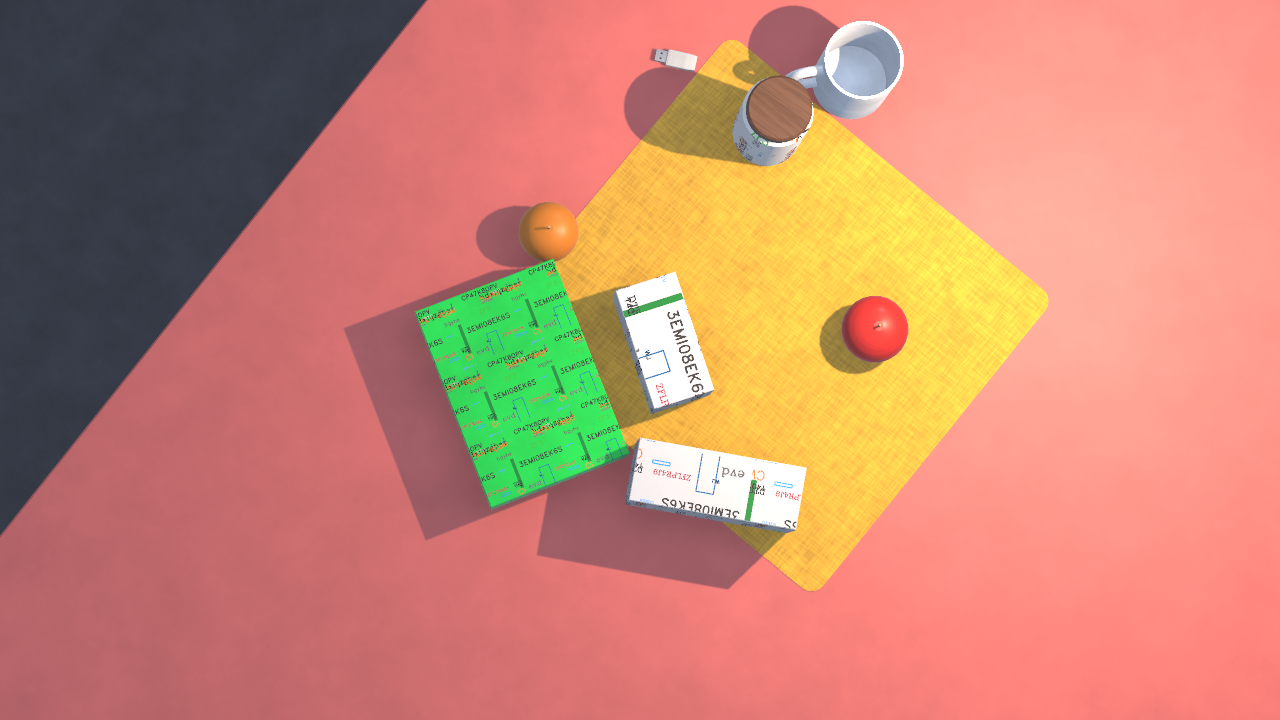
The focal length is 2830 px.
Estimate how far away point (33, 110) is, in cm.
364.3
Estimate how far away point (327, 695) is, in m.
2.82
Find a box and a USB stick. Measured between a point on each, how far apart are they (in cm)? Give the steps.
Box: at (663, 342), depth ≈ 279.9 cm
USB stick: at (676, 59), depth ≈ 288.9 cm
Offset across the image ≈ 28.9 cm
Depth offset = 288.9 - 279.9 = 9.0 cm
Total distance = √(offset across the image² + depth offset²) = √(28.9² + 9.0²) = 30.3 cm
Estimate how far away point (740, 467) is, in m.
2.77
